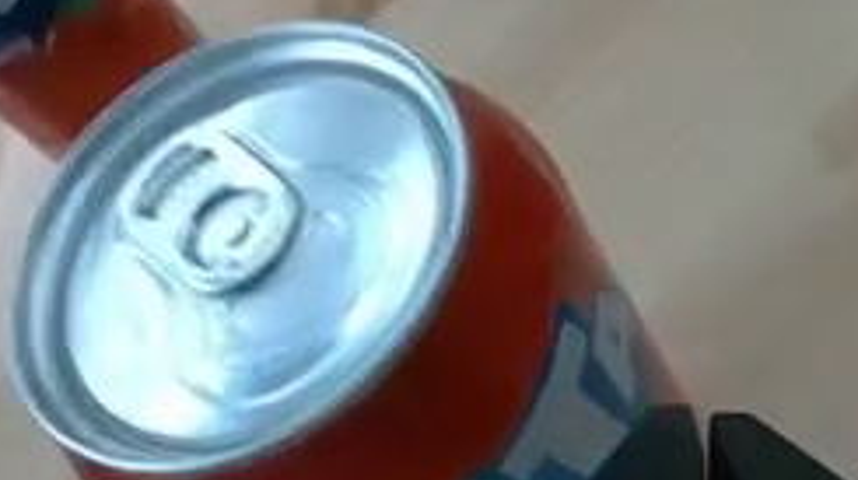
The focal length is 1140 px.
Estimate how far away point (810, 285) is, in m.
0.234
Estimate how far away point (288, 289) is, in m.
0.112
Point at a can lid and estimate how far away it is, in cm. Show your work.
Location: (250, 218)
Opposite edges: (63, 444), (410, 54)
Apparent size = sqrt((410 - 63)**2 + (444 - 54)**2) = 522 px
Real size ~ 5.2 cm
Depth = focal length * real size / apparent size = 1140 * 5.2 / 522 = 11.4 cm
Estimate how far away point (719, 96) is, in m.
0.264
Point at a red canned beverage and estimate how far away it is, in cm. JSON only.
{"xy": [344, 373], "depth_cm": 10.5}
